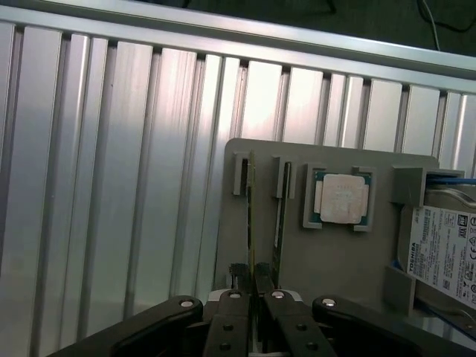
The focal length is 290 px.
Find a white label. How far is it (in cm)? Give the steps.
Pixel: (442, 253)
Edges: (441, 209), (441, 291)
Span in the image = 291 - 209 = 82 px
Actual span ≈ 6.1 cm
Distance = focal length * actual span / span in the image = 290 * 6.1 / 82 = 21.6 cm
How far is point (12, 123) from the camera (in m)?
0.26
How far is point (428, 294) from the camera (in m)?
0.23
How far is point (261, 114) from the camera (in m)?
0.27
